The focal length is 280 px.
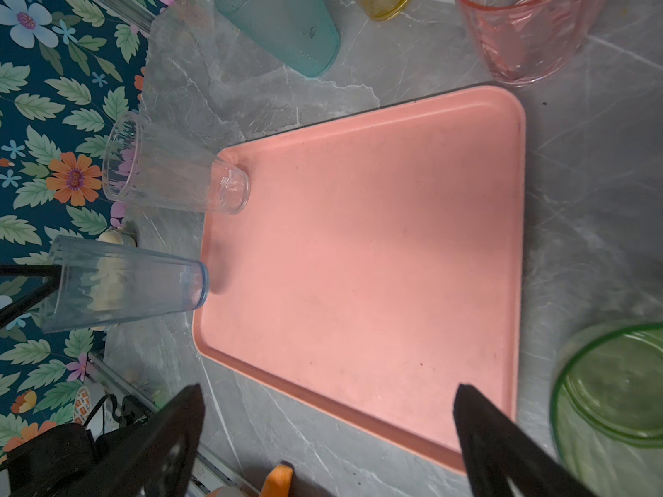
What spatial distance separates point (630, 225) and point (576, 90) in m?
0.092

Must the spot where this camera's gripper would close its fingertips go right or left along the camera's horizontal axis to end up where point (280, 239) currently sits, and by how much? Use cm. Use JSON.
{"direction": "left", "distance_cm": 5.8}

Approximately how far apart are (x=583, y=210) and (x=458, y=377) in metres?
0.138

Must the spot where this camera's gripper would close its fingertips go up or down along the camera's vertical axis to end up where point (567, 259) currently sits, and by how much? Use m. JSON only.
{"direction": "up", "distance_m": 0.042}

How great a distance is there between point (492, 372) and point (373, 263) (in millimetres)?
118

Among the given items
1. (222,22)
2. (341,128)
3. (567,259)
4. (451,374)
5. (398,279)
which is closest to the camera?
(567,259)

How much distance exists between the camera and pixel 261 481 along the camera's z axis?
31.8 cm

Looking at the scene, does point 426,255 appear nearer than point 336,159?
Yes

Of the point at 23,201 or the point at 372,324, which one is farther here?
the point at 23,201

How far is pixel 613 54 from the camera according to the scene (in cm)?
18.9

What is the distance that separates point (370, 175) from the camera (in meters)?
0.274

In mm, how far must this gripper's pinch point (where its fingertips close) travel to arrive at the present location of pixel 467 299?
165

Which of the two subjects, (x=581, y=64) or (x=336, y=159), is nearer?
(x=581, y=64)

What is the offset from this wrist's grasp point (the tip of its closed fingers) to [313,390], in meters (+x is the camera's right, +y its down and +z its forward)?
(-0.015, 0.087, 0.192)

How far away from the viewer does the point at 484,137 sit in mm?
224

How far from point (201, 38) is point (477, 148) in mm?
508

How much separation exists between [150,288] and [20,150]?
51.1cm

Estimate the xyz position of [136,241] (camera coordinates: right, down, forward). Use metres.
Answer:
(-0.393, -0.013, 0.544)

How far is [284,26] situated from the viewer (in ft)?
0.823

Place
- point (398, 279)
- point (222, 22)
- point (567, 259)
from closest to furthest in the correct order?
point (567, 259), point (398, 279), point (222, 22)

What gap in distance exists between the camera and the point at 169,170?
271 mm

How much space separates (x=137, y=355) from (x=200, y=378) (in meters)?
0.199

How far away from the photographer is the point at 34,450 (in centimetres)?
32.2

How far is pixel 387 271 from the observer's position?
0.257m

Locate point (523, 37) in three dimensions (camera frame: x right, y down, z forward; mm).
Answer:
(110, -113, 162)

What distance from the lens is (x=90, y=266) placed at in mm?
238

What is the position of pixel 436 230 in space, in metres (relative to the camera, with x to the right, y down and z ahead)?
(0.087, -0.014, 0.237)
